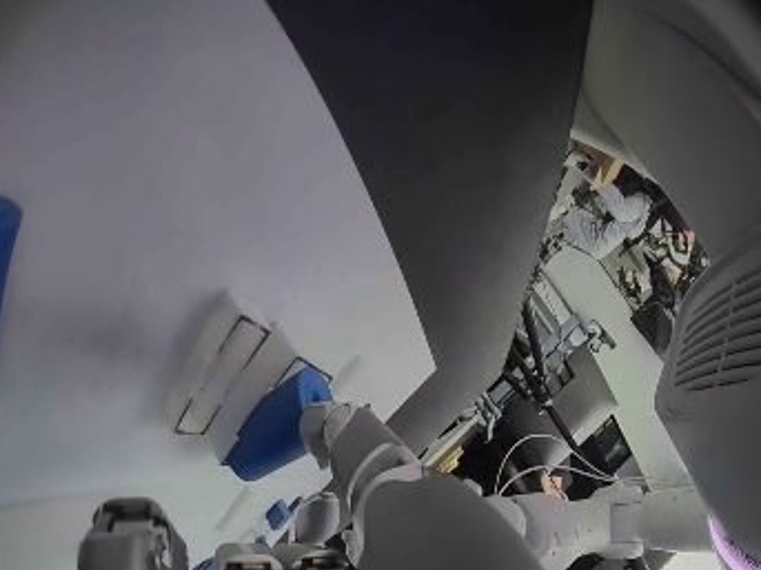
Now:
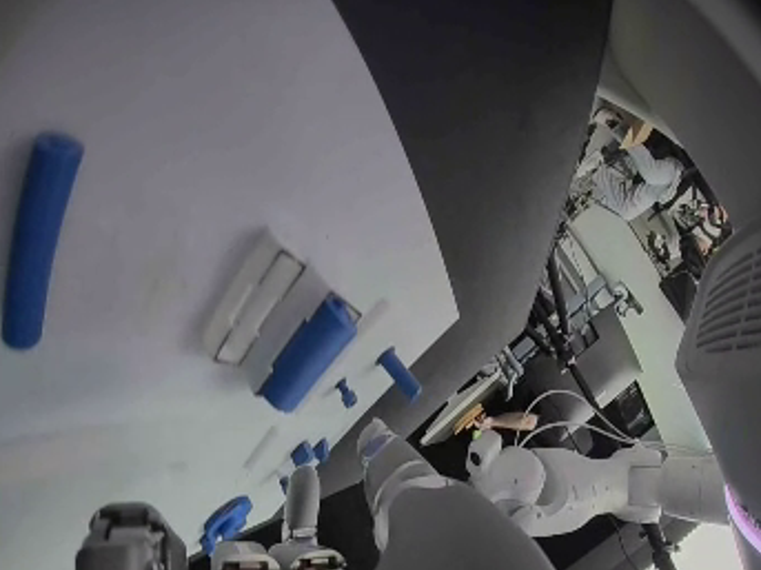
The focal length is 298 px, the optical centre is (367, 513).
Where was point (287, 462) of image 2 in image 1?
[262, 522]
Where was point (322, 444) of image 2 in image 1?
[298, 502]
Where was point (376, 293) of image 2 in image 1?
[348, 352]
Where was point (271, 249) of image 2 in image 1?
[232, 315]
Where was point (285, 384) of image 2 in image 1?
[253, 452]
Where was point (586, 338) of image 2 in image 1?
[562, 377]
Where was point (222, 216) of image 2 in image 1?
[177, 281]
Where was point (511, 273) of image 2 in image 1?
[487, 322]
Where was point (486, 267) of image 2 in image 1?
[462, 318]
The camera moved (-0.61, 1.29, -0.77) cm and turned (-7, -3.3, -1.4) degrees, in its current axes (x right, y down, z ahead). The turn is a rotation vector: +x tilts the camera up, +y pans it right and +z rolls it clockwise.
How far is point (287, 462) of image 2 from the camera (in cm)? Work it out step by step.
In image 1: (262, 522)
Lens distortion: too large to triangulate
Depth ≈ 33.1 cm
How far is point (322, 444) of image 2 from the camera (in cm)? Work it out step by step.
In image 1: (298, 502)
Lens distortion: too large to triangulate
Depth ≈ 33.4 cm
